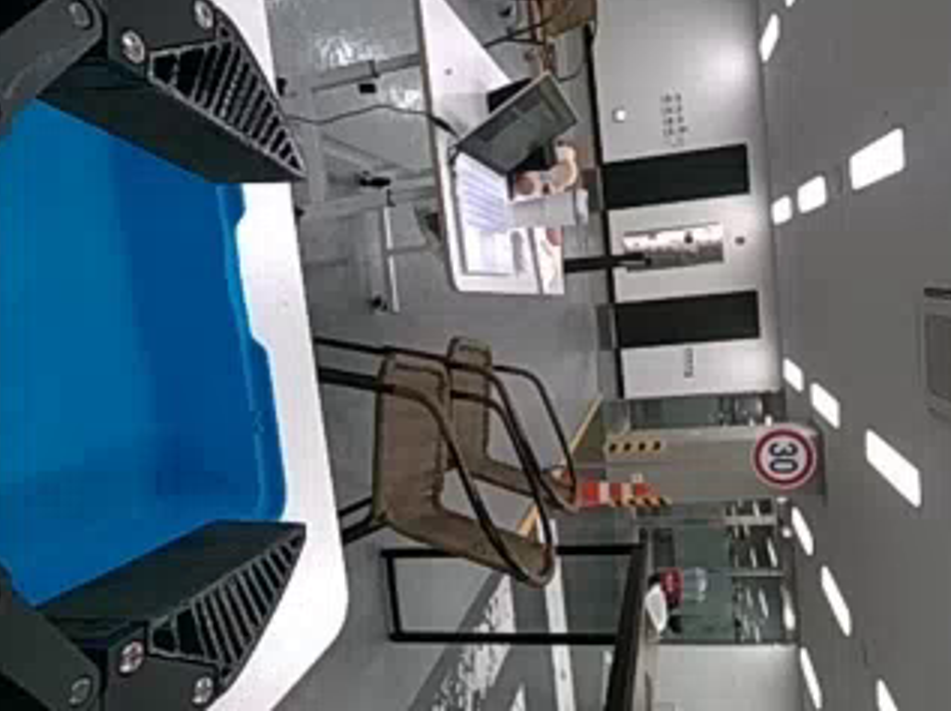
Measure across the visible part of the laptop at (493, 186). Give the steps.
Physical size ≈ 37.4 cm
Opposite edges: (462, 263), (537, 80)
Size in the image = √((537 - 462)² + (263 - 80)²) = 198 px
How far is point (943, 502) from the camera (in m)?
4.366
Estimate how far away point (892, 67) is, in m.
4.622
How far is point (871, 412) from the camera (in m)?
5.834
